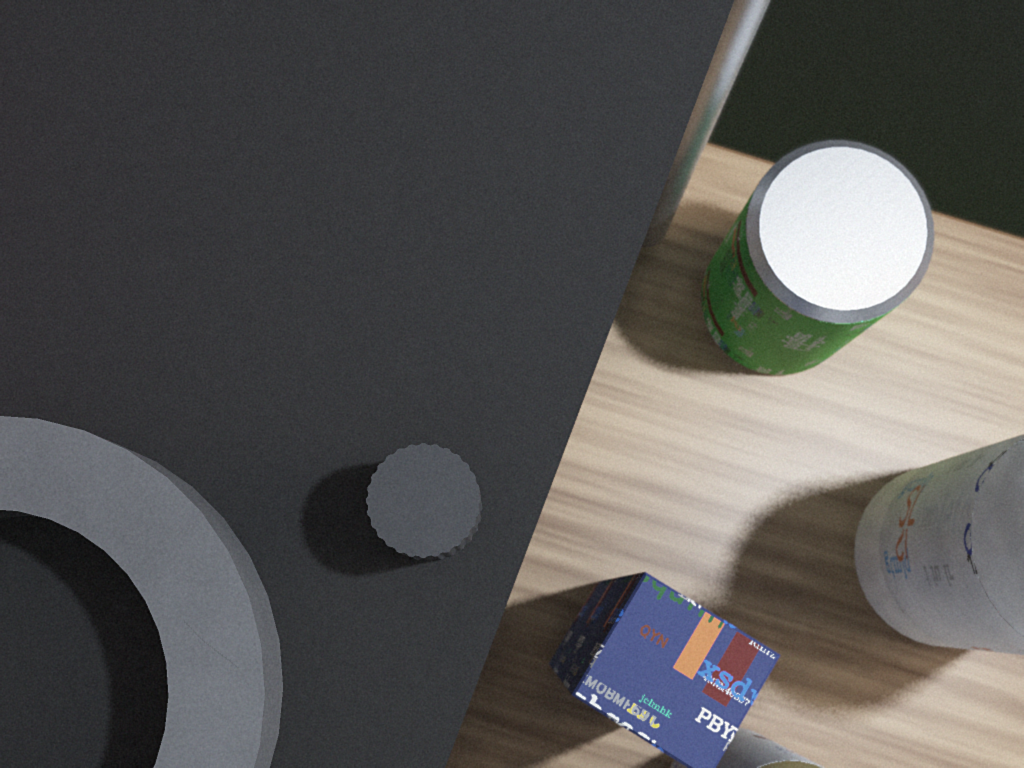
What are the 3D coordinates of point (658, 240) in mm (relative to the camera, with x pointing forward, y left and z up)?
(607, -63, 62)

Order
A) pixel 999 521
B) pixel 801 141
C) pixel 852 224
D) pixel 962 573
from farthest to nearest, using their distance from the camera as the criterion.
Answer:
pixel 801 141
pixel 852 224
pixel 962 573
pixel 999 521

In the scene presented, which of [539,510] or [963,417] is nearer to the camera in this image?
[539,510]

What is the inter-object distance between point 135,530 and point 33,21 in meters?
0.127

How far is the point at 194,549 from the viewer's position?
0.288m

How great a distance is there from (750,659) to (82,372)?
7.68 inches

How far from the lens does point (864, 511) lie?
0.597 metres

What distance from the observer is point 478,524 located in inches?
12.31

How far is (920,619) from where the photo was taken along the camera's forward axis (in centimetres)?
53.6

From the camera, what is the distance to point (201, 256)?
1.055ft

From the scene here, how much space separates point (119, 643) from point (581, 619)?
0.266m

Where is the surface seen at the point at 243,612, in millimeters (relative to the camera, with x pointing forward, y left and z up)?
(286, 54, -46)

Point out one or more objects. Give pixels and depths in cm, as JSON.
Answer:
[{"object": "cap", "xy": [424, 502], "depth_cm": 28.9}]

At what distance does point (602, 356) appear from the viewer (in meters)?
0.607

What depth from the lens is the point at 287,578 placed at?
1.019 ft

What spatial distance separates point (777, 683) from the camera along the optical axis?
58.7 centimetres

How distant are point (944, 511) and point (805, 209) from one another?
4.47 inches

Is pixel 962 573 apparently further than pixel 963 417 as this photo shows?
No
